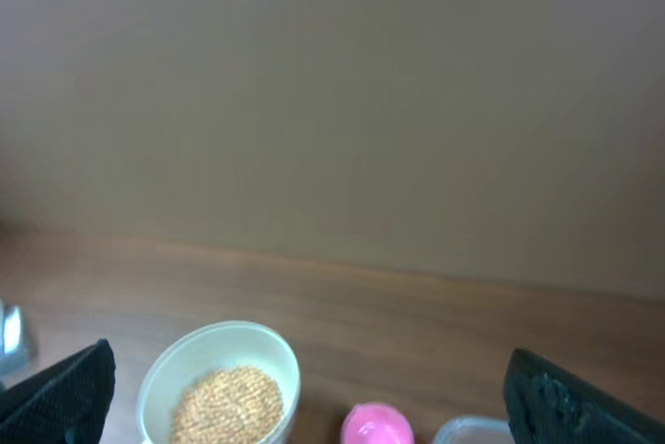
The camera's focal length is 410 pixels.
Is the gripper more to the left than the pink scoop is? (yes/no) Yes.
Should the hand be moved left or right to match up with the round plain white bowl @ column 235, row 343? left
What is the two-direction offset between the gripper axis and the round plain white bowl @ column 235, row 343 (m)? left by 0.095 and down by 0.277
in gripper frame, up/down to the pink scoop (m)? down by 0.325
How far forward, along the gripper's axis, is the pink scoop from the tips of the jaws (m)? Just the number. 0.243
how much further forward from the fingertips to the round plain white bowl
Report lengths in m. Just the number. 0.319
